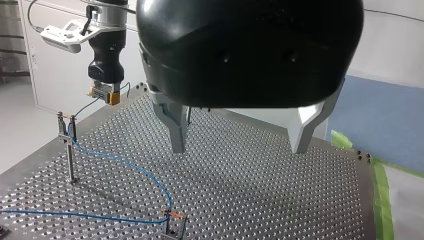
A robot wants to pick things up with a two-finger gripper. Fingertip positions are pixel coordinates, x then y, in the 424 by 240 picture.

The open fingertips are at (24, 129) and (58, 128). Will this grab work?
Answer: No

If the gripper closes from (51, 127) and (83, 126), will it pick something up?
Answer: Yes

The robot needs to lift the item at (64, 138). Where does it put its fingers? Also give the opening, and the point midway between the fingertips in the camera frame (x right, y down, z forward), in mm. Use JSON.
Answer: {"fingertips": [[52, 124], [82, 131]], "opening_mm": 58, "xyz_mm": [-283, 3, 587]}

